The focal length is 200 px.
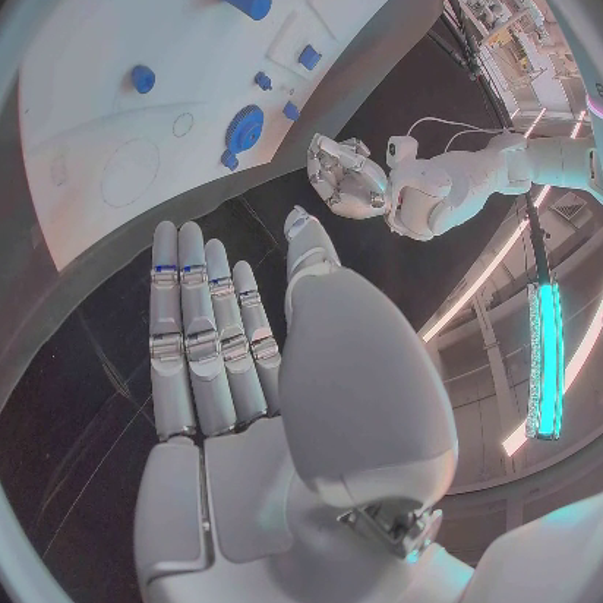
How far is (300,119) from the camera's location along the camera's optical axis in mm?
341

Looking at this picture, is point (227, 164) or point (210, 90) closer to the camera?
point (210, 90)

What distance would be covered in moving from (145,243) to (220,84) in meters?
0.20

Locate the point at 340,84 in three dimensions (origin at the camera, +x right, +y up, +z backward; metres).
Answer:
(0.081, 0.376, -0.322)

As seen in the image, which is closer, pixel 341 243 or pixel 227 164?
pixel 227 164

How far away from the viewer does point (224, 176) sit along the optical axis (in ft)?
0.97

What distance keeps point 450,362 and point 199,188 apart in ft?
9.74

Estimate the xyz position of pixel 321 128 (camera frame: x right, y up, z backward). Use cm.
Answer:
(5.3, 39.1, -47.3)

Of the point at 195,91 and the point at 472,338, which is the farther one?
the point at 472,338

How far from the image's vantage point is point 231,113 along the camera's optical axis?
190 mm

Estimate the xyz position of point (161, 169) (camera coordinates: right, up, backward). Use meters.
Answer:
(-0.151, 0.113, -0.163)

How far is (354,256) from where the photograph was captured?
3.463ft

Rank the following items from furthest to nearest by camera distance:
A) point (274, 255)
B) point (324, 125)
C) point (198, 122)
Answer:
point (274, 255)
point (324, 125)
point (198, 122)

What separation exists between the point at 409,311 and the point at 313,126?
3.482 ft

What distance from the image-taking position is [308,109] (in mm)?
327

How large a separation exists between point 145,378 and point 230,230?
564 millimetres

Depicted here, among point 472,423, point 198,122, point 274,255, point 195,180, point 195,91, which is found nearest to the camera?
point 195,91

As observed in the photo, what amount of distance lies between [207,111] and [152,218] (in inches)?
5.23

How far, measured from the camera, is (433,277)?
1.06m

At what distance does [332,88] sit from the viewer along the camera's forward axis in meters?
0.32

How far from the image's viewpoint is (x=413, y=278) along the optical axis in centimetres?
107.6

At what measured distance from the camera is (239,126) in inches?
8.06

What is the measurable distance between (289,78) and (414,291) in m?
1.17
